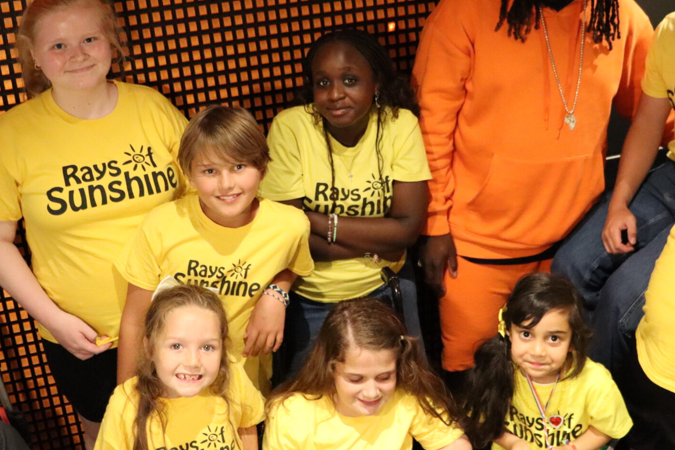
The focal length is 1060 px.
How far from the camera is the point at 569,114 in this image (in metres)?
3.37

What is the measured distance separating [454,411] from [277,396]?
0.52 metres

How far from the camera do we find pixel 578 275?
3.42 metres

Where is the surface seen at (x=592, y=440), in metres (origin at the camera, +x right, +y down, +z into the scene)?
(0.73, 0.62, 3.00)

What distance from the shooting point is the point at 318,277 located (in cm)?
336

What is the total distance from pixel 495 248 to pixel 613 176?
82 cm

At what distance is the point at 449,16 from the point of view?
132 inches

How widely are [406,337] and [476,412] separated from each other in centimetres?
32

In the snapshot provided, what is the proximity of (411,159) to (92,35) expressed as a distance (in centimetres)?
101

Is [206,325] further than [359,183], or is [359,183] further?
[359,183]

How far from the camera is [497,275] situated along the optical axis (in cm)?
357

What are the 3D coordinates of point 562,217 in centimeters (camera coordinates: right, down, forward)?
(75, -2, 350)

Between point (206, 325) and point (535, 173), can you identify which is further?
point (535, 173)

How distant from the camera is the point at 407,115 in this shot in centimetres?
333

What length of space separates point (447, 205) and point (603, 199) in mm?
547

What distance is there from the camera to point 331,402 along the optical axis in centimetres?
304

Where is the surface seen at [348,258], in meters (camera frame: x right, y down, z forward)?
(0.03, 0.11, 3.38)

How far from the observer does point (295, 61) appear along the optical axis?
3690 mm

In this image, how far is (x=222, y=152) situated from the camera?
2.94 meters

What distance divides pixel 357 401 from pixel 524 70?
1.18 m

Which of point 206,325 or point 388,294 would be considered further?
point 388,294
